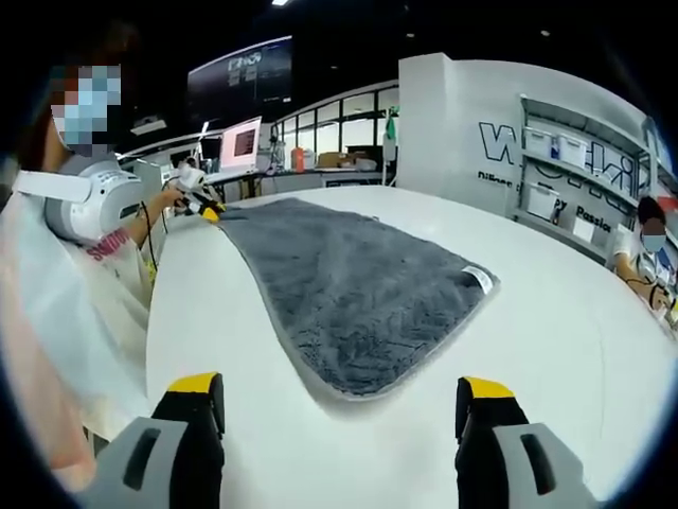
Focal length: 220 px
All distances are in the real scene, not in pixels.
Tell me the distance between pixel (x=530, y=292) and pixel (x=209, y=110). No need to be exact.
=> It comes to 1.32 m.
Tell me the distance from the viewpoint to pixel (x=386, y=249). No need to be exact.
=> It's 0.37 m away.
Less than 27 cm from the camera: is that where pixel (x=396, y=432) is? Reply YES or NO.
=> YES
